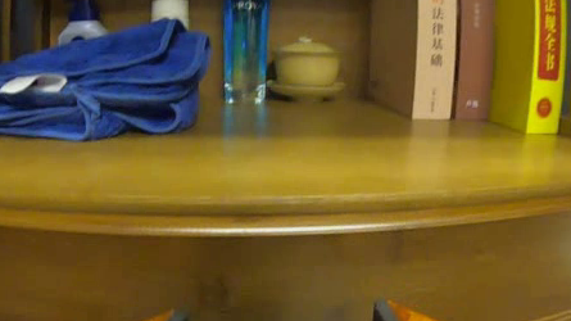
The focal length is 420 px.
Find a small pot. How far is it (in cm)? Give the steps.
Position in the image: (304, 59)
Edges: (275, 62), (339, 62)
Apparent size = 339 − 275 = 64 px
True size ≈ 7.0 cm
Depth = focal length × true size ÷ apparent size = 420 × 7.0 ÷ 64 = 45.9 cm
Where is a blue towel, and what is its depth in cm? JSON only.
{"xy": [134, 69], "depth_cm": 28.9}
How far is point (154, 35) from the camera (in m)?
0.330
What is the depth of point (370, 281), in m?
0.176
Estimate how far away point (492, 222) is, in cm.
17.7
